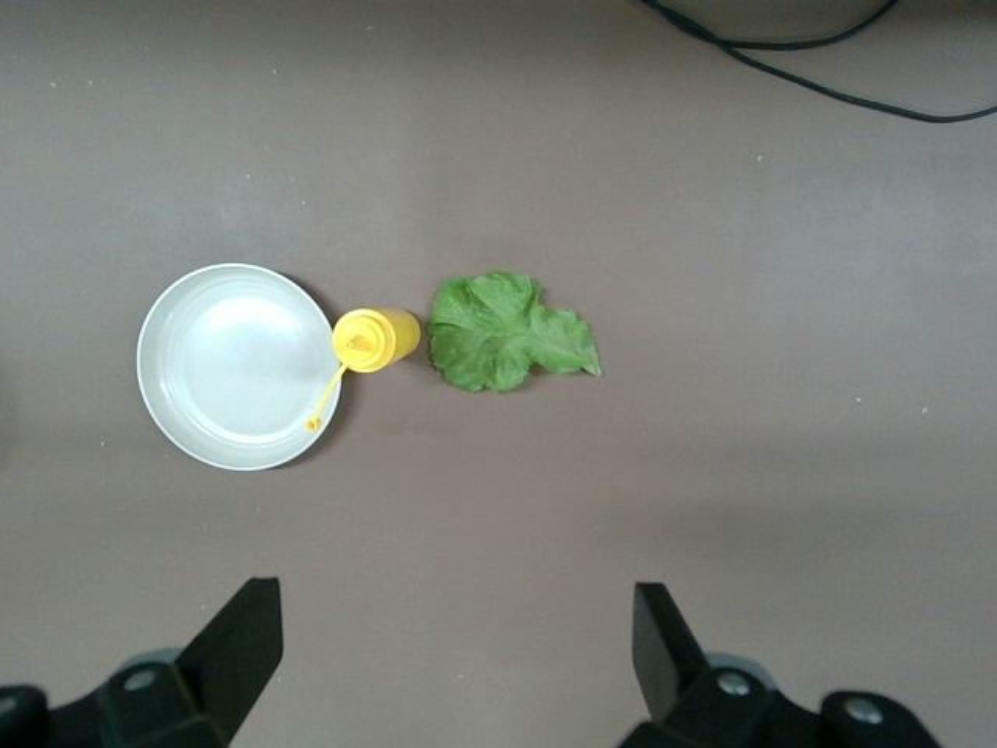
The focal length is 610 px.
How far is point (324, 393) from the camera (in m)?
0.582
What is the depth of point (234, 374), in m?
0.589
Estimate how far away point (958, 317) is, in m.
0.562
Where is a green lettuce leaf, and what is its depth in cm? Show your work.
Pixel: (493, 328)
Endpoints: (430, 342), (579, 318)
Apparent size = √((579 − 430)² + (342 − 318)²) = 151 px
Actual size ≈ 14.2 cm
Depth = focal length × actual size / apparent size = 610 × 14.2 / 151 = 57.4 cm
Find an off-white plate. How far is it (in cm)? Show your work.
Pixel: (237, 359)
Endpoints: (238, 264), (238, 469)
Apparent size = 469 − 264 = 205 px
Actual size ≈ 19.7 cm
Depth = focal length × actual size / apparent size = 610 × 19.7 / 205 = 58.6 cm
